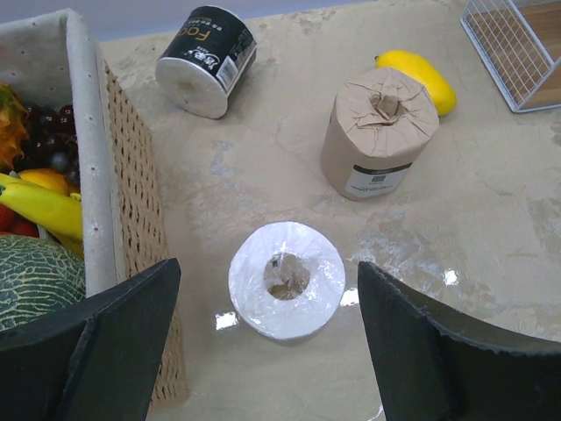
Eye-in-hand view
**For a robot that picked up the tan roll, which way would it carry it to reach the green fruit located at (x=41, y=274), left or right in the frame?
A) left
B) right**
A)

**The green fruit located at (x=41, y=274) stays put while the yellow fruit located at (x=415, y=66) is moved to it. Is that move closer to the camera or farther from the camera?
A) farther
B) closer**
B)

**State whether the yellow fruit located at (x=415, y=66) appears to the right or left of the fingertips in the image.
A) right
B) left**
A)

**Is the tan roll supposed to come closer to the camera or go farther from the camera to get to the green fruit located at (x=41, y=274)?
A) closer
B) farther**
A)

